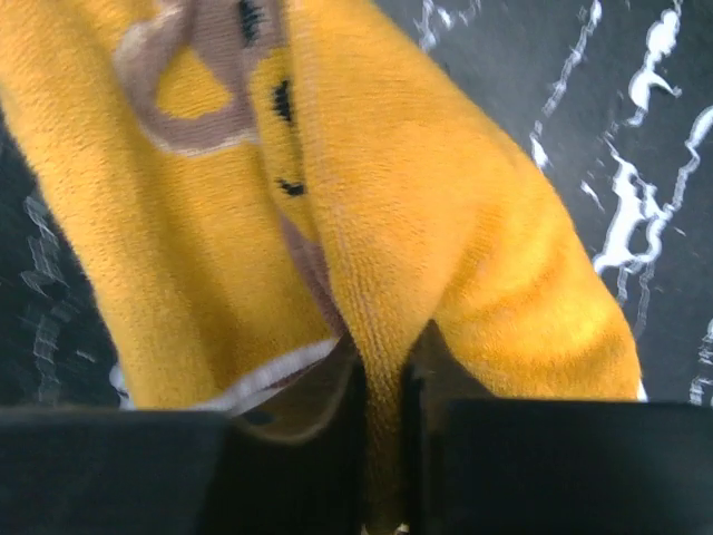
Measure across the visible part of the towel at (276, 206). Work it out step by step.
Physical span ≈ 10.8 cm
Edge pixels: (97, 303), (471, 102)
Span in the image = √((471 − 97)² + (303 − 102)²) = 425 px
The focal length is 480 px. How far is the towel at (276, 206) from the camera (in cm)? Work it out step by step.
Depth = focal length × physical span ÷ span in the image = 480 × 10.8 ÷ 425 = 12.2 cm
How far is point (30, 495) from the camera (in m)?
0.03
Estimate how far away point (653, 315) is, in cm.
17.3
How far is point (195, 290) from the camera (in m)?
0.13
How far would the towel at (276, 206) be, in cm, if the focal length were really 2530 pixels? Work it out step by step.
Depth = focal length × physical span ÷ span in the image = 2530 × 10.8 ÷ 425 = 64.3 cm
